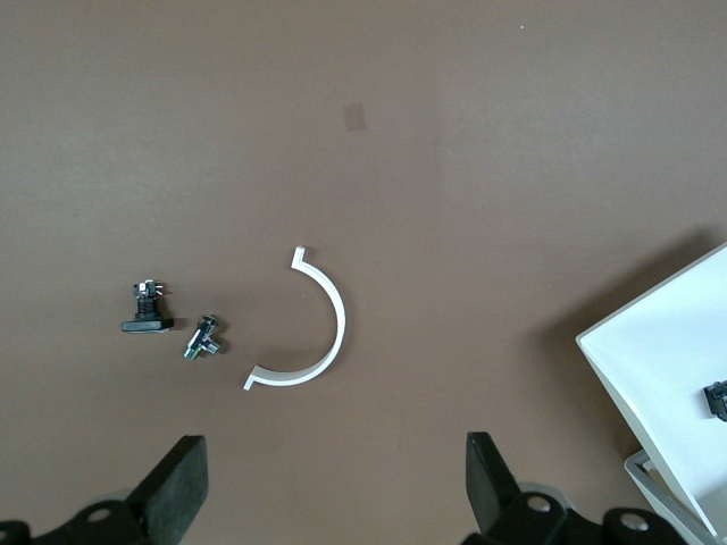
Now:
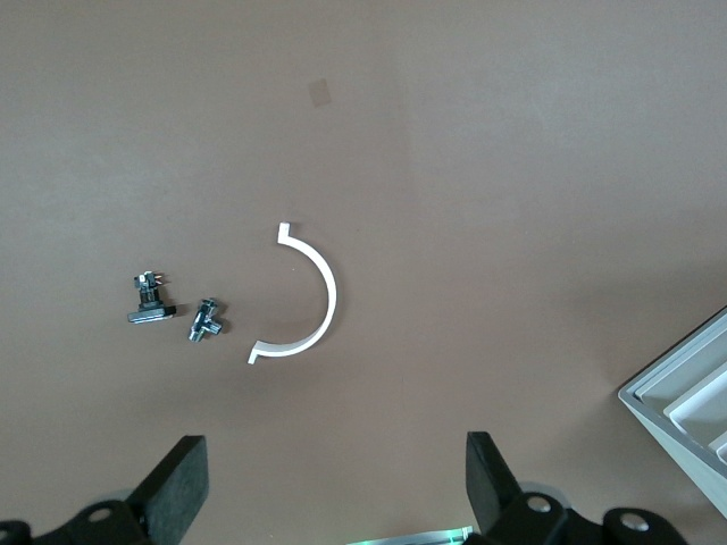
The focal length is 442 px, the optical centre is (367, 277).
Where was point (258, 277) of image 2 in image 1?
[265, 299]
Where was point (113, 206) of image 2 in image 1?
[121, 206]
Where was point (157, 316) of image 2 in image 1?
[153, 328]
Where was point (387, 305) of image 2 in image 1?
[397, 345]
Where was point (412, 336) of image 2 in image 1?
[419, 379]
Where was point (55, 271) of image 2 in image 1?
[50, 268]
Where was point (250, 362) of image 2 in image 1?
[245, 388]
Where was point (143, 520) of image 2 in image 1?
on the gripper
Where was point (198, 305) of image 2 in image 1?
[198, 322]
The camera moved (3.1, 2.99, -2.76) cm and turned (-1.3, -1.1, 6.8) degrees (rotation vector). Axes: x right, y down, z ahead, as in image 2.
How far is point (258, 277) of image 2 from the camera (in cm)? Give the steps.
In image 1: (265, 299)
Lens distortion: small
With the camera's turn undone = (265, 299) rotated by (1.3, 1.1, -6.8) degrees = (277, 300)
Disparity in y = 300 - 277 = 23 px
Pixels from centre = 300 - 277 = 23 px
Depth = (focal length · move down - pixels from centre · move ahead) / disparity = (442 · 2.99 - 23 · (-2.76)) / 23 = (1321.58 - (-63.48)) / 23 = 1385.06 / 23 = 60.2 cm
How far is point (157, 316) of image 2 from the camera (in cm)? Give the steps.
In image 1: (153, 328)
Lens distortion: small
With the camera's turn undone = (153, 328) rotated by (1.3, 1.1, -6.8) degrees = (171, 342)
Disparity in y = 342 - 316 = 26 px
Pixels from centre = 342 - 277 = 65 px
Depth = (focal length · move down - pixels from centre · move ahead) / disparity = (442 · 2.99 - 65 · (-2.76)) / 26 = (1321.58 - (-179.4)) / 26 = 1500.98 / 26 = 57.7 cm
